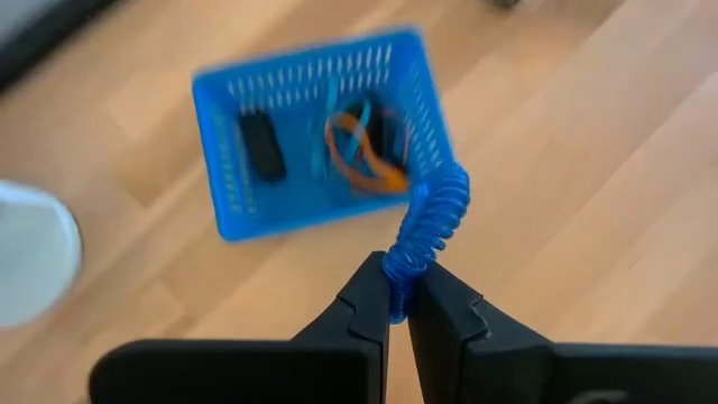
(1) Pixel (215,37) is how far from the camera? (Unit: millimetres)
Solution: Maybe 296 millimetres.
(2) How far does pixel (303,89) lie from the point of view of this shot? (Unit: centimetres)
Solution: 27.0 centimetres, roughly.
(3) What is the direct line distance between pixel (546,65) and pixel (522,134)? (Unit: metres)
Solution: It's about 0.064 metres.
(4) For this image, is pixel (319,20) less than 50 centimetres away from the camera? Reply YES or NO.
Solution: YES.
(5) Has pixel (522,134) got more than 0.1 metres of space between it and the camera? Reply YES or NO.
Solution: YES.
